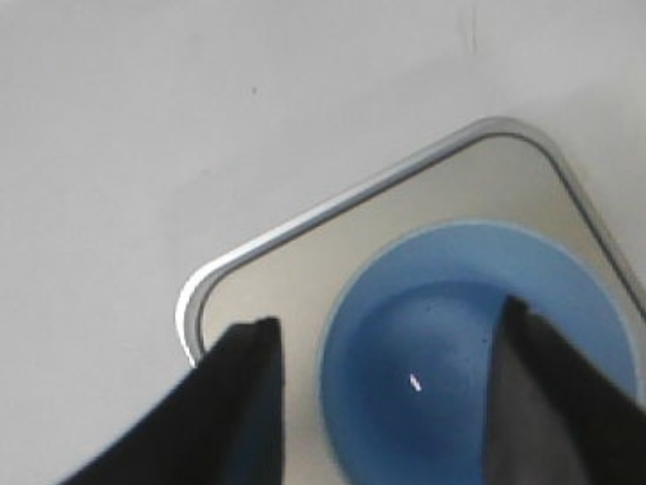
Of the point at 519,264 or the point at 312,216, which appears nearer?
the point at 519,264

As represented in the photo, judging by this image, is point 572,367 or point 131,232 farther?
point 131,232

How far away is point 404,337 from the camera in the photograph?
0.277m

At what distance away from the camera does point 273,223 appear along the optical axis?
325 millimetres

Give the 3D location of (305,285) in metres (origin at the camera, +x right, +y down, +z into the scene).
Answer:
(-0.006, 0.014, 0.286)

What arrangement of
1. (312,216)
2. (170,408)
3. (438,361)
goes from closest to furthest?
1. (170,408)
2. (438,361)
3. (312,216)

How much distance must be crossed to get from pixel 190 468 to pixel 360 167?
25.3cm

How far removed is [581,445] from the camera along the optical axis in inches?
3.23

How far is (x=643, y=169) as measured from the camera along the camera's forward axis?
1.072ft

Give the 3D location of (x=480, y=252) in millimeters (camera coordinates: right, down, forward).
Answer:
(39, 2, 213)

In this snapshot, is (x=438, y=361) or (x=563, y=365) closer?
(x=563, y=365)

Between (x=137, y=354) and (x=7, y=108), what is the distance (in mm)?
105

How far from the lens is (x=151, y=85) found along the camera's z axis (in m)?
0.335

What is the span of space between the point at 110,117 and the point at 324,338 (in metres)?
0.172

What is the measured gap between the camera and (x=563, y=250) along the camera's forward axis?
0.666ft

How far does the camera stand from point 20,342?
32.1 cm

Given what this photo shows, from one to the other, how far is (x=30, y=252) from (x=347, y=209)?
12.0cm

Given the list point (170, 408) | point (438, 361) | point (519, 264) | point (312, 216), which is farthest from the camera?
point (312, 216)

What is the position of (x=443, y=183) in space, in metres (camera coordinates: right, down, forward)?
(0.041, -0.020, 0.291)

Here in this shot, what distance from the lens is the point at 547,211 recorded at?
288 millimetres

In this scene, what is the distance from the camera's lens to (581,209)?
0.289 m

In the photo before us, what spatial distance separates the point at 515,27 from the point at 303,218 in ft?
0.381

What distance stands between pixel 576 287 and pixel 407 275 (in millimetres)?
41
